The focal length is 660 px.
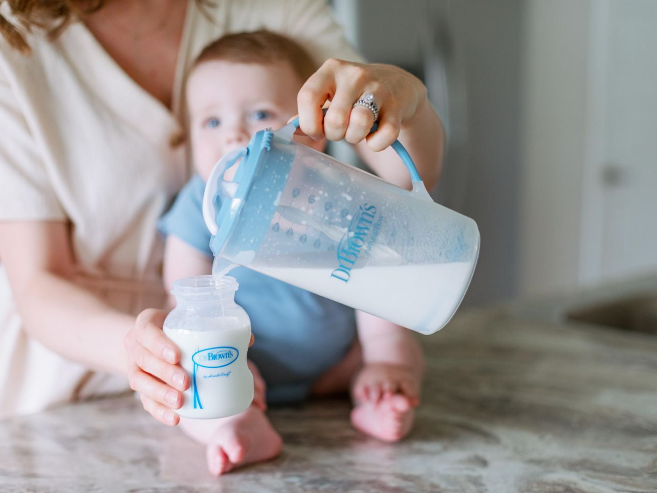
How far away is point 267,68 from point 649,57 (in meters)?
3.59

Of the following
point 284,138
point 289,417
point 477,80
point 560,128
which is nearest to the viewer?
point 284,138

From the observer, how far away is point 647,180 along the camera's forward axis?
155 inches

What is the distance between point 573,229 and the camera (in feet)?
12.3

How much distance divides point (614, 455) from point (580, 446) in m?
0.04

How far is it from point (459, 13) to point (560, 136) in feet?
4.31

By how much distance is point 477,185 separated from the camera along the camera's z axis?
2.93 meters

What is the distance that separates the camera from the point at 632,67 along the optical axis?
383 cm

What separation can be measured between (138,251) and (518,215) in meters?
2.47

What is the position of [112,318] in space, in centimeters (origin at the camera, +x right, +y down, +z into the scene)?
(-27, 9, 82)

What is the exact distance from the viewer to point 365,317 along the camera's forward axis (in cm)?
102

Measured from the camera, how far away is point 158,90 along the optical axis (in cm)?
107

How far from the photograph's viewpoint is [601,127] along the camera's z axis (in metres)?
3.81

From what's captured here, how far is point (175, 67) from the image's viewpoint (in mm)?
1074

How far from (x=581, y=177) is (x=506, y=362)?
284 cm

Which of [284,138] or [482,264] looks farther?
[482,264]

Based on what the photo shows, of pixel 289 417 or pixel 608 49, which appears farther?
pixel 608 49

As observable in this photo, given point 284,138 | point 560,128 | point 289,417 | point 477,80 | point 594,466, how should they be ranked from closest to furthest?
1. point 284,138
2. point 594,466
3. point 289,417
4. point 477,80
5. point 560,128

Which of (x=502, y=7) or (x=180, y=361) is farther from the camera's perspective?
(x=502, y=7)

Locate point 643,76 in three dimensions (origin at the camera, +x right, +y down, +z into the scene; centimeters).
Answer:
(183, -99, 384)

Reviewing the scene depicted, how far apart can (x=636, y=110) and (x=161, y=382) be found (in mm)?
3887

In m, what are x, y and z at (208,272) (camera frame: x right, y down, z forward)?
(-0.18, 0.04, 0.95)

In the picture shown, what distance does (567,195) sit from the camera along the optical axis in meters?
3.67
